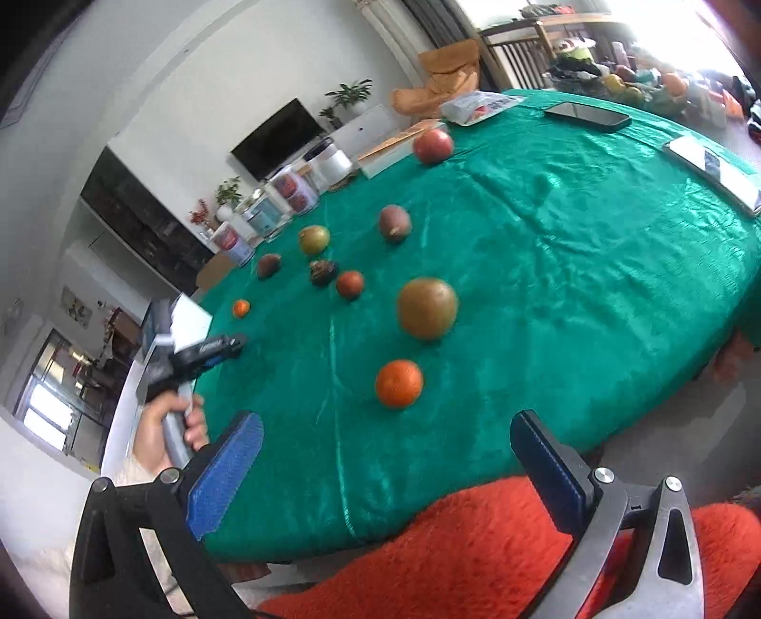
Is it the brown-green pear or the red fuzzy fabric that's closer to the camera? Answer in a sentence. In this photo, of the brown-green pear and the red fuzzy fabric, the one closer to the camera is the red fuzzy fabric.
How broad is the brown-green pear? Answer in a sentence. Width-wise, the brown-green pear comes in at 4.9 cm.
